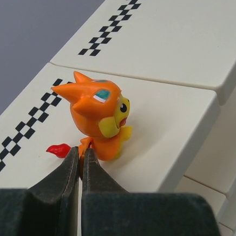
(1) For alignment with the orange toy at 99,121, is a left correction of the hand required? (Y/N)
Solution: N.
